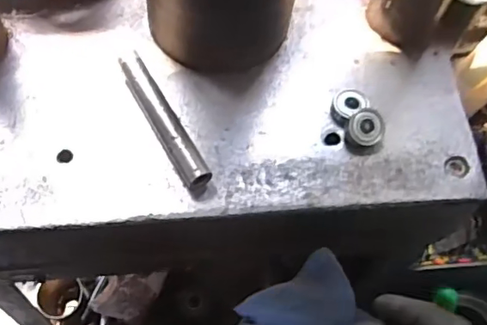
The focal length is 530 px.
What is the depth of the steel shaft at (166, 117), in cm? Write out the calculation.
Edge pixels: (123, 55), (204, 189)
Actual span: about 13.1 cm
Apparent span = sqrt((204 - 123)^2 + (189 - 55)^2) = 157 px
Distance from the camera = focal length * actual span / apparent span = 530 * 13.1 / 157 = 44.2 cm
